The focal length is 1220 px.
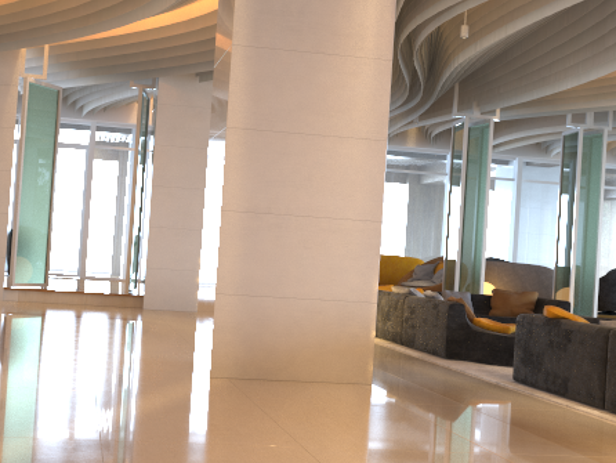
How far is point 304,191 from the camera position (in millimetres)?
9307

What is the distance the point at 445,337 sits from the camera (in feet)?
39.9

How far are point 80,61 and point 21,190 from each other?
7.46 ft

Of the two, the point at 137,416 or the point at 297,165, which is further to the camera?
the point at 297,165

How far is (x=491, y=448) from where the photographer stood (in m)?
6.44

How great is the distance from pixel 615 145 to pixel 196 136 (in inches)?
444

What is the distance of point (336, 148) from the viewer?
9.36 metres

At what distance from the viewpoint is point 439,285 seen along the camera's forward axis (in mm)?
22442

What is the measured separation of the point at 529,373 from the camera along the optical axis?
32.2 feet

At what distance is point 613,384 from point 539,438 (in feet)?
5.06

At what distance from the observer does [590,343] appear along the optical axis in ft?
28.5

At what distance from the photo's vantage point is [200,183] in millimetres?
18758

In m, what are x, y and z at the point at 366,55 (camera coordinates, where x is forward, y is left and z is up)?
(9.41, -0.45, 1.35)

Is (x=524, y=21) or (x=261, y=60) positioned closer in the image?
(x=261, y=60)

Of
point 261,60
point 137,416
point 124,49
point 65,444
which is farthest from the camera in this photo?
point 124,49

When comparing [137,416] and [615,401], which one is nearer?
[137,416]

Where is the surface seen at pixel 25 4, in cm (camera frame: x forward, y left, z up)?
(1550, 356, 286)

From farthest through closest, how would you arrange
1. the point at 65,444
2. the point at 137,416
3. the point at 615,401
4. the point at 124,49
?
the point at 124,49 → the point at 615,401 → the point at 137,416 → the point at 65,444

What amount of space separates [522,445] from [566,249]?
14.3 metres

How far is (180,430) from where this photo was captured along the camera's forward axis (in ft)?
21.0

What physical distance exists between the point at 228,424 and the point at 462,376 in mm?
4257

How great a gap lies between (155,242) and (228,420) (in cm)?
1194

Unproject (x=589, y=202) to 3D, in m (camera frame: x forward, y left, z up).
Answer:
(20.69, -4.77, 0.49)
